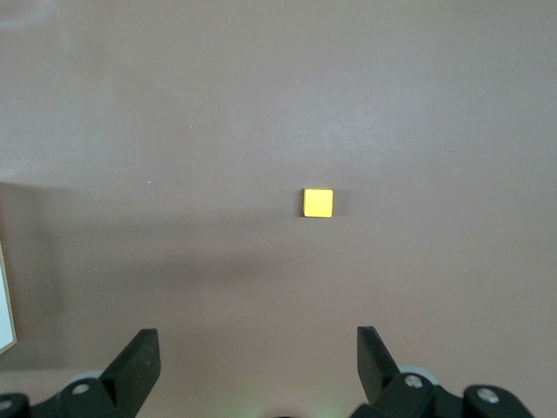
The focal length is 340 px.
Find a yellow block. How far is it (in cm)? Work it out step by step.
Position in the image: (318, 199)
Opposite edges: (318, 188), (318, 217)
Size in the image = 217 − 188 = 29 px
Physical size ≈ 5.4 cm
Distance = focal length × physical size / size in the image = 340 × 5.4 / 29 = 63.3 cm
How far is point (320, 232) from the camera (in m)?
0.676
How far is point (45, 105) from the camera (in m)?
0.661
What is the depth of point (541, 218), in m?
0.657
